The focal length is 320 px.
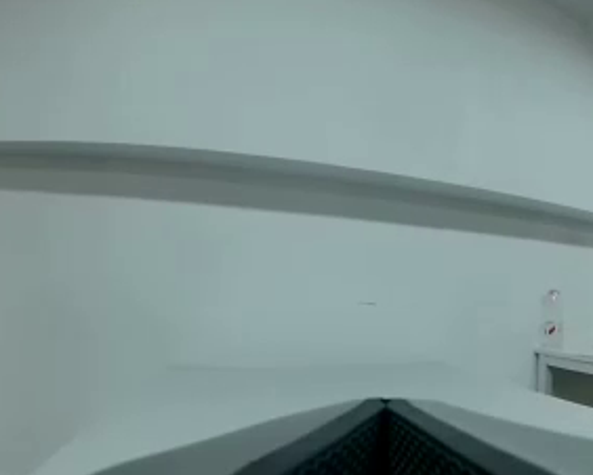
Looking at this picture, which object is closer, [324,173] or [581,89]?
[324,173]

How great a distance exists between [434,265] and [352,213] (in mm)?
388

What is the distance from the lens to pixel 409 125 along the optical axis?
44.68 inches

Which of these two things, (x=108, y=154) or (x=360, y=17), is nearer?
(x=108, y=154)

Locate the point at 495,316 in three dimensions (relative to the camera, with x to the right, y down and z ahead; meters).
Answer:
(0.827, 0.344, 1.144)

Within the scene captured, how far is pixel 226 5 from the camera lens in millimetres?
1169

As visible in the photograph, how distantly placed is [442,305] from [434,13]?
1.39 meters

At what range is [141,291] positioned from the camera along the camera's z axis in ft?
3.50

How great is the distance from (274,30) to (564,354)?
5.977 ft

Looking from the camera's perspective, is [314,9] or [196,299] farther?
[314,9]

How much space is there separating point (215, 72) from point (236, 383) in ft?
3.40

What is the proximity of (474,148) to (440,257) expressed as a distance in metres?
0.49

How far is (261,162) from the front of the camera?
3.565 ft

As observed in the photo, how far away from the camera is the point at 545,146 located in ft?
3.88

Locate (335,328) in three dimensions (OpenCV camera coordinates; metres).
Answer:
(0.130, 0.325, 1.096)

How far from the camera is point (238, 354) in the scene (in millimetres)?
1058

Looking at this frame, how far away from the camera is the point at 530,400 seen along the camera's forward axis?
55.1cm

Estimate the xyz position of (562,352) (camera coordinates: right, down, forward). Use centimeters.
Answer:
(113.7, 52.2, 102.7)

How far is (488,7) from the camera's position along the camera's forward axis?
1303mm

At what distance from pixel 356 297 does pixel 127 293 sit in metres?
0.79

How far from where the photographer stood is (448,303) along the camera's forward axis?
1.14 meters
